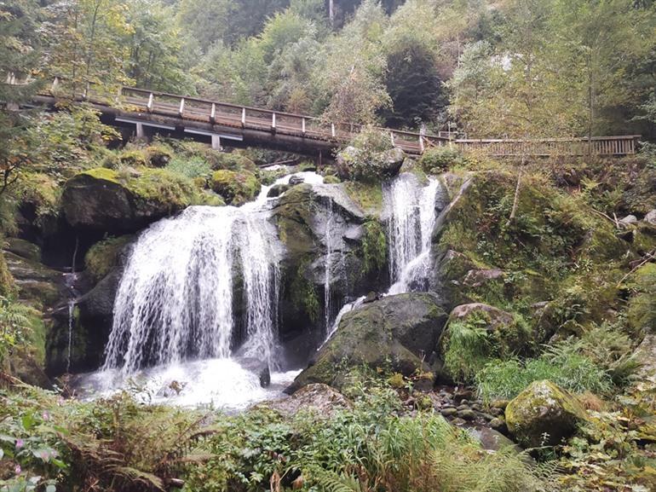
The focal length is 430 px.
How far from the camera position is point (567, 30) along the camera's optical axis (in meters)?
16.5

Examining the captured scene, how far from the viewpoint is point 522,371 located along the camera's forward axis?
741 centimetres

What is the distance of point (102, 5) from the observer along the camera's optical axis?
15562mm

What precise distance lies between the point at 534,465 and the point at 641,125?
15802mm

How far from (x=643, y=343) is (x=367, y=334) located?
4559 millimetres

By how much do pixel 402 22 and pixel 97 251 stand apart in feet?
77.6

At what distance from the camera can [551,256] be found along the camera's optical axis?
35.7 ft

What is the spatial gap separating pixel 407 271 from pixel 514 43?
1635cm

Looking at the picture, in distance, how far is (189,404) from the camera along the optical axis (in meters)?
7.68

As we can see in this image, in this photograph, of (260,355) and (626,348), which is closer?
(626,348)

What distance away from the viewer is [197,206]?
520 inches

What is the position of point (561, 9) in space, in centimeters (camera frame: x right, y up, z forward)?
(1008, 1021, 1858)

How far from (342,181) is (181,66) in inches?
713

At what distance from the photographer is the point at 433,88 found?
25953 millimetres

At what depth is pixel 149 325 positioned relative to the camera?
10.7 metres

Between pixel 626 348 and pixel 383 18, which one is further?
pixel 383 18

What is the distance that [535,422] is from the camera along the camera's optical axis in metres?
5.12

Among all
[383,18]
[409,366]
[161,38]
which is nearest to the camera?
[409,366]

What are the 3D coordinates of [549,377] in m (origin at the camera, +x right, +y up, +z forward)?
(3.55, -2.10, 6.88)

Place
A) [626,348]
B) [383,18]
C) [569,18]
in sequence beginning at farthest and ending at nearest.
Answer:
1. [383,18]
2. [569,18]
3. [626,348]

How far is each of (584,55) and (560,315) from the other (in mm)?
11967

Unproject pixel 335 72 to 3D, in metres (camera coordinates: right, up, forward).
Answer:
(0.36, 8.57, 21.28)

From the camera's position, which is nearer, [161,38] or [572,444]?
[572,444]
